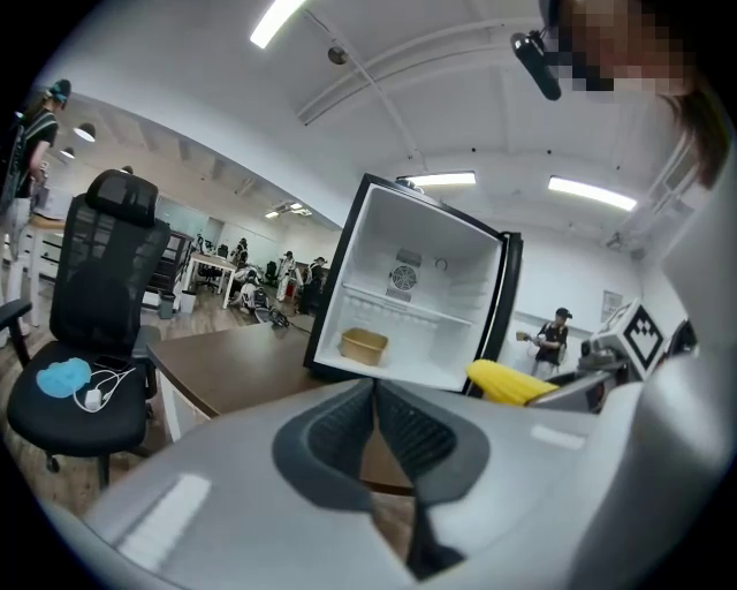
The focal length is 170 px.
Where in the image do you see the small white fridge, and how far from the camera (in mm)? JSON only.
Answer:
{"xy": [409, 259], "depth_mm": 598}

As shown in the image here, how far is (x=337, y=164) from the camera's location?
3022 mm

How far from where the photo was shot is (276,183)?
2.258m

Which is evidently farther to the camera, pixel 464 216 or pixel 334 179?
pixel 334 179

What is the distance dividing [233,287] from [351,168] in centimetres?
352.6

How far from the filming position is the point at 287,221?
4.523 meters

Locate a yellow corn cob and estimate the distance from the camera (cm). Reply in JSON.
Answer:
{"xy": [510, 380], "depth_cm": 14.5}

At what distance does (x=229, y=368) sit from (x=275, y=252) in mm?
5019

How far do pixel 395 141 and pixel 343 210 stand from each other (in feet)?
5.662

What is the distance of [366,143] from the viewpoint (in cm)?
245.9

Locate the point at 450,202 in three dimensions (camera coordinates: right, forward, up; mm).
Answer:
(1666, 3183, 1917)

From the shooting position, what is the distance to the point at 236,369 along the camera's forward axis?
0.286 metres

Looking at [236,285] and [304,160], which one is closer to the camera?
[304,160]

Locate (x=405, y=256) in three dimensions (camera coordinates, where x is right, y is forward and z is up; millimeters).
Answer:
(124, 596, 133)

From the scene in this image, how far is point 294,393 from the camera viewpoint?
0.292 m

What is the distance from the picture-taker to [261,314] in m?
2.700

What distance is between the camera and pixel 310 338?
0.360 m

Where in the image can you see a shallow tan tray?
[363, 345]

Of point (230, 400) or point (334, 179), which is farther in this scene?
point (334, 179)

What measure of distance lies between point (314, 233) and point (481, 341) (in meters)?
5.003

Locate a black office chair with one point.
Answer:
[97,310]
